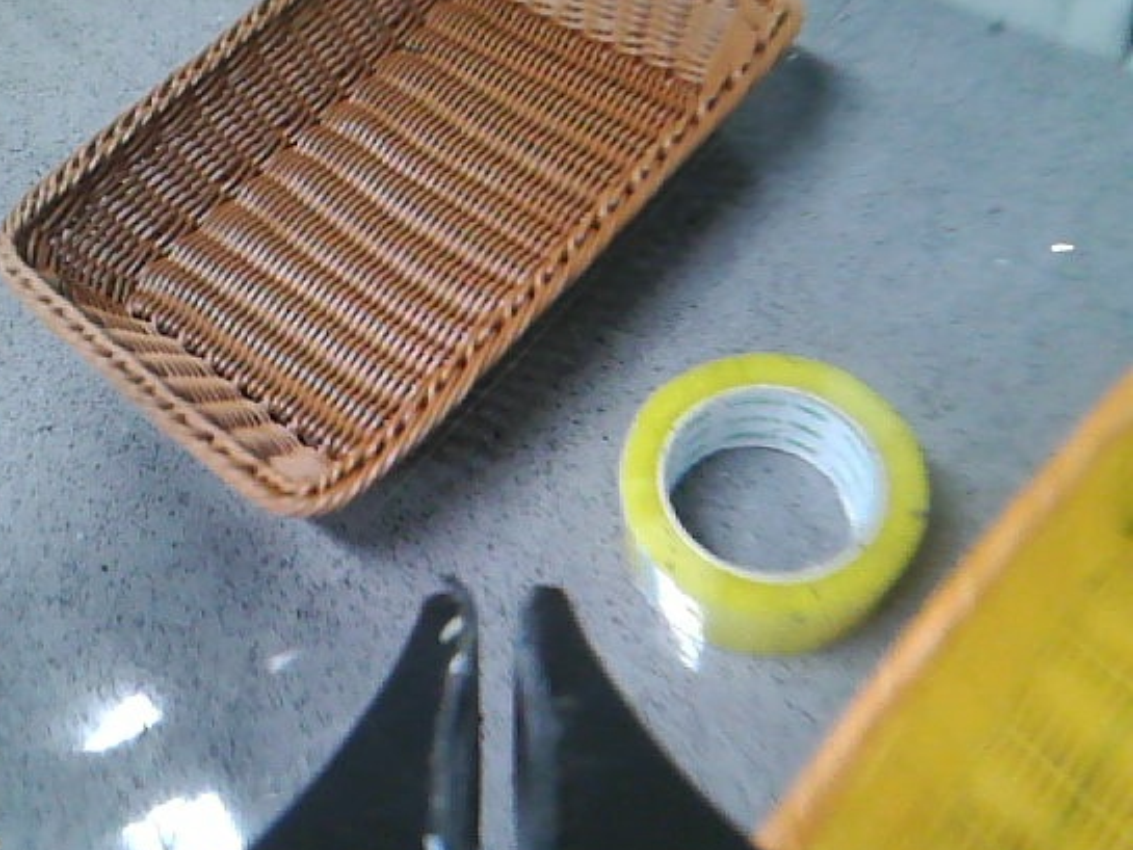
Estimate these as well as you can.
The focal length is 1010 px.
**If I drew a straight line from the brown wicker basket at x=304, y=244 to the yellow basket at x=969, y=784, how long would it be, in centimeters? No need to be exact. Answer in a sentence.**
The vector from the brown wicker basket at x=304, y=244 to the yellow basket at x=969, y=784 has a length of 38 centimeters.

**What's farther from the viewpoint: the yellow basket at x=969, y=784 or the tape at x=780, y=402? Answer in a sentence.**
Measured from the camera, the farther of the yellow basket at x=969, y=784 and the tape at x=780, y=402 is the tape.

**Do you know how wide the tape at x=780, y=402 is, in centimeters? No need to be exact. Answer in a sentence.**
For the tape at x=780, y=402, the width is 11 centimeters.

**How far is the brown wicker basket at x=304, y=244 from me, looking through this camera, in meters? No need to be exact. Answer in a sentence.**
From the lens, the brown wicker basket at x=304, y=244 is about 0.53 meters away.

